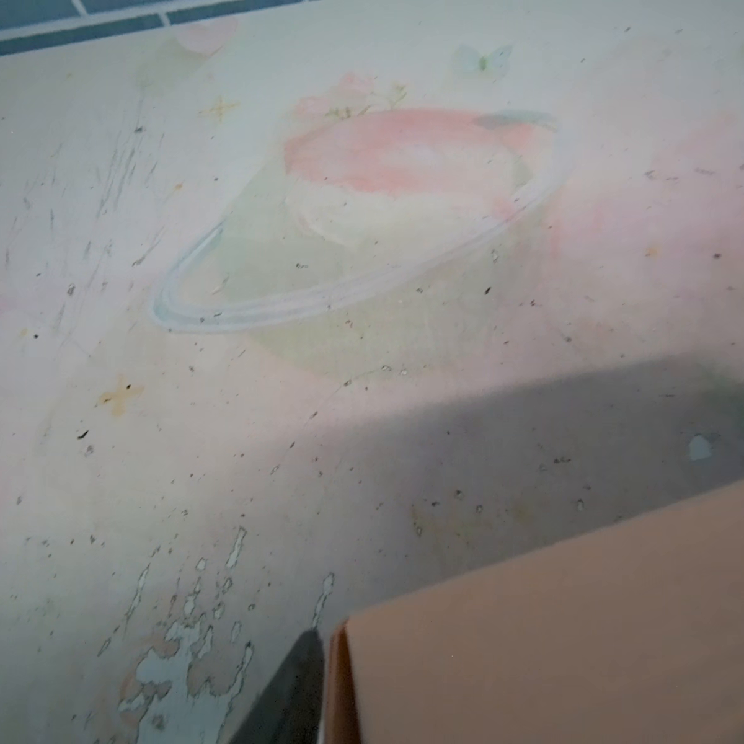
tool tip to the pale butterfly along axis - 31.7 centimeters
the pale butterfly vertical offset from gripper line, tool frame - up 15.9 centimeters
the pale butterfly left-right relation to gripper - right
